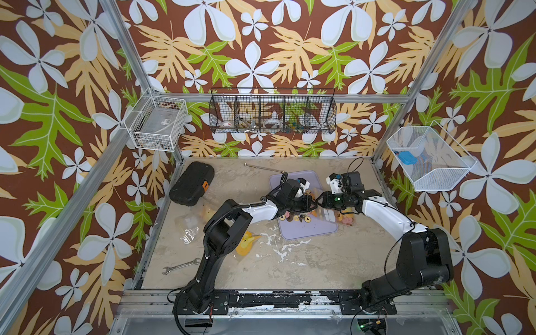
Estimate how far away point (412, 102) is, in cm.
95.7
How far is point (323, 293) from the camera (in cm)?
78.2
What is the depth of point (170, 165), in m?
1.19
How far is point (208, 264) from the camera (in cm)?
58.8
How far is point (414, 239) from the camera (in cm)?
45.0
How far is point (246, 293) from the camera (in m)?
0.79
